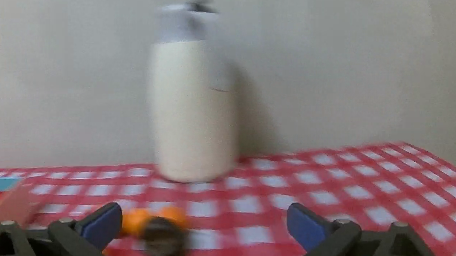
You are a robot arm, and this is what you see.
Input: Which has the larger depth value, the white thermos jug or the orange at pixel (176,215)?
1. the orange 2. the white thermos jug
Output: 2
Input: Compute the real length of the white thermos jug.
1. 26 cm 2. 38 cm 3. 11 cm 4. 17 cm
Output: 1
